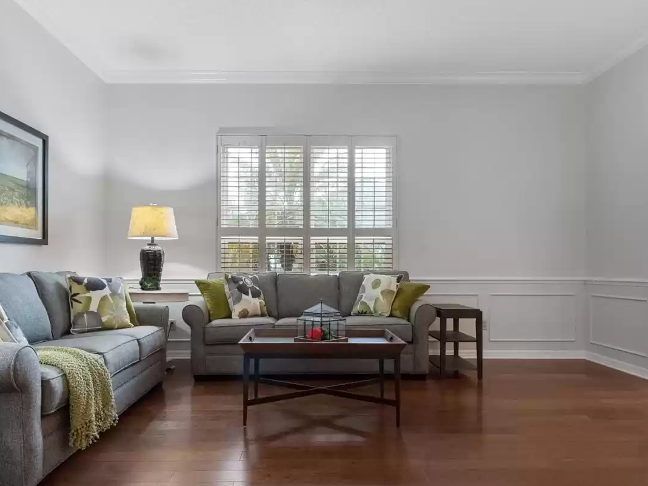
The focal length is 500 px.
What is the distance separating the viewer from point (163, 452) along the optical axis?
246 centimetres

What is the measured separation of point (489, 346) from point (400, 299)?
1.36 metres

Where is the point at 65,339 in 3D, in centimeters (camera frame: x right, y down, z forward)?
(-167, 62, 313)

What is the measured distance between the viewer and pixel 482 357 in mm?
4367

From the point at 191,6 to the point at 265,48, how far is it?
2.85ft

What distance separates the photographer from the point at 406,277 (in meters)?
4.83

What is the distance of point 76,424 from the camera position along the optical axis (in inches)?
87.4

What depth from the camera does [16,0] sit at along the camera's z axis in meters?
3.58

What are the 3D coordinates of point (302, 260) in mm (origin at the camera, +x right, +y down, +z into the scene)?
(-227, 195, 5204)

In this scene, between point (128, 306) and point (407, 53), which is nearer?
point (128, 306)

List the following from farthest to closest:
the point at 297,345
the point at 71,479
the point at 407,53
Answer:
1. the point at 407,53
2. the point at 297,345
3. the point at 71,479

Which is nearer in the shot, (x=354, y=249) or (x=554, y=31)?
(x=554, y=31)

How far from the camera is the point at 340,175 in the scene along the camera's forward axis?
5.24m

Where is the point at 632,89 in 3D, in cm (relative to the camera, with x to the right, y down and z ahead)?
(271, -134, 465)

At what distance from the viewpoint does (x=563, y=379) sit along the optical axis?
13.8 feet

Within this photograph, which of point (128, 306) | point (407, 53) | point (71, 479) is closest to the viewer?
point (71, 479)

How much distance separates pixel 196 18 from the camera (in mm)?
4051

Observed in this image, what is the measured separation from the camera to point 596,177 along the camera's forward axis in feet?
16.8

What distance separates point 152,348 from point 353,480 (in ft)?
6.36

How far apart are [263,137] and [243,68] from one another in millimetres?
690

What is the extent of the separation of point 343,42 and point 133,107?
2275 millimetres

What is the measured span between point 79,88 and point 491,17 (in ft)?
11.8

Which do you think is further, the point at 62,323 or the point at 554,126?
the point at 554,126
